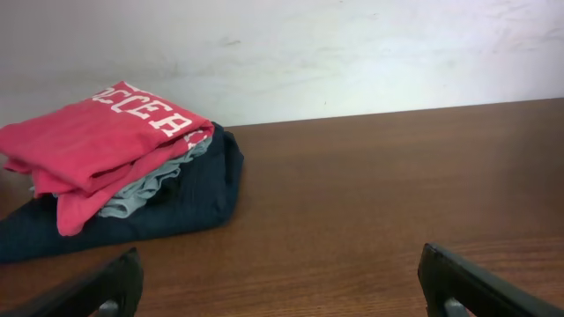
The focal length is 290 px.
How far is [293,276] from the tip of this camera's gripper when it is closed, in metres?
0.209

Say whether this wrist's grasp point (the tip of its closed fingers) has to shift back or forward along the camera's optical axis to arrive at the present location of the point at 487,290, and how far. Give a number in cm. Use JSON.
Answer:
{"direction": "back", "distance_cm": 3.0}

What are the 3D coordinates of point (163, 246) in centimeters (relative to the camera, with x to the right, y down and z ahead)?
(-13.8, 10.2, 32.9)

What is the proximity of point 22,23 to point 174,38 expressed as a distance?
0.840ft

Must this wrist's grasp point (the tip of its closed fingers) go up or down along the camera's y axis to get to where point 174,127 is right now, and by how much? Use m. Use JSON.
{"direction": "up", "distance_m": 0.076}

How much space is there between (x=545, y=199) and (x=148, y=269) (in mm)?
487

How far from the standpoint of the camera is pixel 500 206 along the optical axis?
35.6 cm

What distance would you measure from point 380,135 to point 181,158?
0.361 metres

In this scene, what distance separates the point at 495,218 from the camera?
337mm

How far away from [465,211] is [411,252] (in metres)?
0.107

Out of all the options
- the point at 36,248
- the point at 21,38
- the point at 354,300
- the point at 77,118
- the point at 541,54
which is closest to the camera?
the point at 354,300

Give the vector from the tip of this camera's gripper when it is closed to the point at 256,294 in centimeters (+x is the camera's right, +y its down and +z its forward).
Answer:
(-2.5, 9.5, 17.6)

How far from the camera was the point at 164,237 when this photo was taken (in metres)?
0.342

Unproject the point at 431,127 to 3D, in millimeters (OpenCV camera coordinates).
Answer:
(293, -63, 562)

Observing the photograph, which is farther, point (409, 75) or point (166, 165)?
point (409, 75)

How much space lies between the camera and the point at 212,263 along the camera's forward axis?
0.306 metres

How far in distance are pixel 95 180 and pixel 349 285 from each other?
273 mm

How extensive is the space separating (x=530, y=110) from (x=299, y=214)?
0.586m

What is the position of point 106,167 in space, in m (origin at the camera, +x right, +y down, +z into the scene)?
(-0.180, 0.009, 0.289)

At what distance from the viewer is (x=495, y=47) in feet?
1.921

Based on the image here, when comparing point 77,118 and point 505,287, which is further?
point 77,118

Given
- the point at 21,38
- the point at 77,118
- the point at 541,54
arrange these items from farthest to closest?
1. the point at 541,54
2. the point at 21,38
3. the point at 77,118

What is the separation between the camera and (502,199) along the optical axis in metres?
0.367

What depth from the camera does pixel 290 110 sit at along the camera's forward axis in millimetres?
623

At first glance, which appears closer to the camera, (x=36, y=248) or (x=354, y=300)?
(x=354, y=300)

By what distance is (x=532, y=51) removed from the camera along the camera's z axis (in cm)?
59.7

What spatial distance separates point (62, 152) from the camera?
29.0 cm
